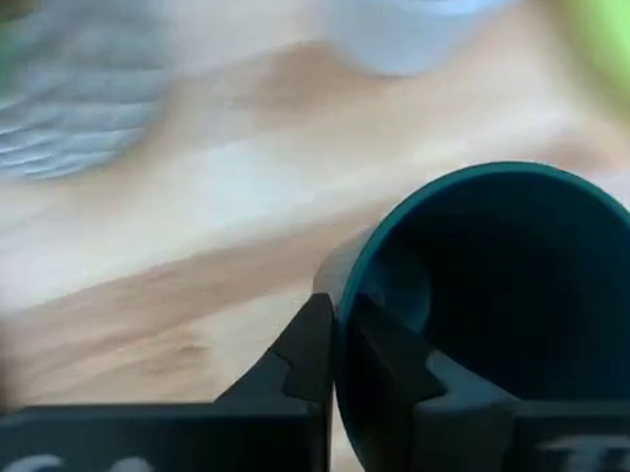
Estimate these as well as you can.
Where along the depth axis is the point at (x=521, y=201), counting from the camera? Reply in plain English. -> I'd estimate 12.0cm.
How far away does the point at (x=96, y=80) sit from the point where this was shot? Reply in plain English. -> 20.4cm from the camera.
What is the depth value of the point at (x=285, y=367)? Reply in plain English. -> Maybe 6.8cm.
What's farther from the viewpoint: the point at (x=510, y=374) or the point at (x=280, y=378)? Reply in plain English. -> The point at (x=510, y=374) is further.
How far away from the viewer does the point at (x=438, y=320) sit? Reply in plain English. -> It's 19.0cm away.
